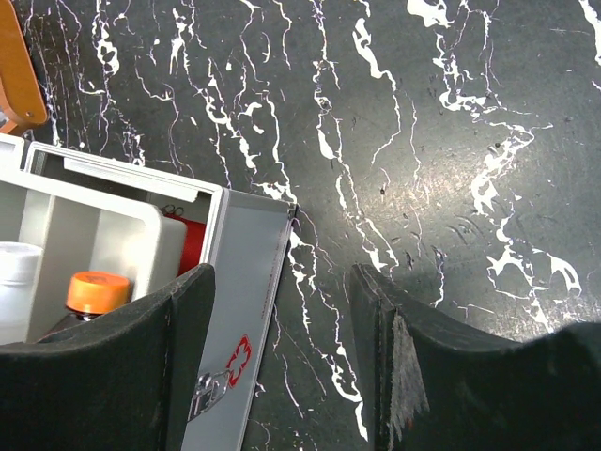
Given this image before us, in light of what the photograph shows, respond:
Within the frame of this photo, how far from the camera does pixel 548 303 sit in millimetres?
250

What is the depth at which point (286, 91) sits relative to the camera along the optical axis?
1.039ft

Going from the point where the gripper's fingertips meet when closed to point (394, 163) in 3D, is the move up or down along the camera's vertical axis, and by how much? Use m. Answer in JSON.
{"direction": "up", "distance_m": 0.068}

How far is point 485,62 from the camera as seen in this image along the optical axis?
26.6cm

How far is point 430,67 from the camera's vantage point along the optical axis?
278 mm

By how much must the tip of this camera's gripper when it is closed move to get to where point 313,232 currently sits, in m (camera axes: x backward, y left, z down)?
(-0.158, -0.018, -0.014)

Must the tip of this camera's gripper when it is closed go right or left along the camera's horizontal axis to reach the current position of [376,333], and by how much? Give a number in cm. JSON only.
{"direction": "right", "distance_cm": 2.9}

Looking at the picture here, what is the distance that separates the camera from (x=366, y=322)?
115 mm

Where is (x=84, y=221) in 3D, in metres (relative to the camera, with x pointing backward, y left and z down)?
(-0.223, 0.132, -0.005)

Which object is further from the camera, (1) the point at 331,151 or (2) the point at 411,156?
(1) the point at 331,151

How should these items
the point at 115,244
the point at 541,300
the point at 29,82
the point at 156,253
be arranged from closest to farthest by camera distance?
1. the point at 156,253
2. the point at 115,244
3. the point at 541,300
4. the point at 29,82

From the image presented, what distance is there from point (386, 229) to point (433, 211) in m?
0.037

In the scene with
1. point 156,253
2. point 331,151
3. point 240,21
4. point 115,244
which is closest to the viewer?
point 156,253

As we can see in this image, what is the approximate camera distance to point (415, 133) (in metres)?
0.281

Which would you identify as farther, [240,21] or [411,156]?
[240,21]

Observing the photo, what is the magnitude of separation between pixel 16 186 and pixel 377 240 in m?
0.259

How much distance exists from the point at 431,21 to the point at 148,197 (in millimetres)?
288

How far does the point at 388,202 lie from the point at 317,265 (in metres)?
0.076

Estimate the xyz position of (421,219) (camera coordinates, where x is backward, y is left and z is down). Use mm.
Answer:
(-279, -91, -7)

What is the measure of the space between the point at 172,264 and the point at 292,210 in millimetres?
124

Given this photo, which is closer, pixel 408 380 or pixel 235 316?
pixel 408 380

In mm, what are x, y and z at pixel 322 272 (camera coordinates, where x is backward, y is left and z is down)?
(-304, -17, 35)

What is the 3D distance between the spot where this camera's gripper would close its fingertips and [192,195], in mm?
91

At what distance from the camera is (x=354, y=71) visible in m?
0.297

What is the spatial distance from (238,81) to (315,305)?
0.688 ft

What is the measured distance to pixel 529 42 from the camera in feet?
0.841

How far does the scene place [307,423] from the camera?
306mm
